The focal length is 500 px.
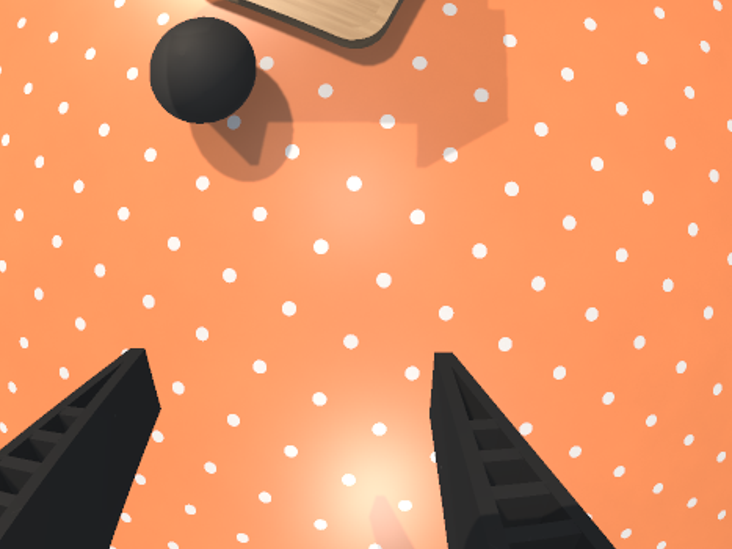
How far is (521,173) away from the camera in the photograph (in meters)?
0.197

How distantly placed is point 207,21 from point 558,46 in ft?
0.479

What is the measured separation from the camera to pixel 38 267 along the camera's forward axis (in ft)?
0.688

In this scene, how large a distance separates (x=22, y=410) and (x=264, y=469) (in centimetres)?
13.8

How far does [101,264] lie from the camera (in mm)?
208

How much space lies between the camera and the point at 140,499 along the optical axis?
21.9 cm

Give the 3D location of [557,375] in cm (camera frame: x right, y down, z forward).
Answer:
(8.3, 4.4, 20.5)

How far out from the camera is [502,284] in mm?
202

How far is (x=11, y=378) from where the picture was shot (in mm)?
216

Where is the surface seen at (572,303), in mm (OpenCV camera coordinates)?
(88, 13, 201)

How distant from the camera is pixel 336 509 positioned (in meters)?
0.214

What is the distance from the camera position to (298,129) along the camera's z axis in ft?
0.653
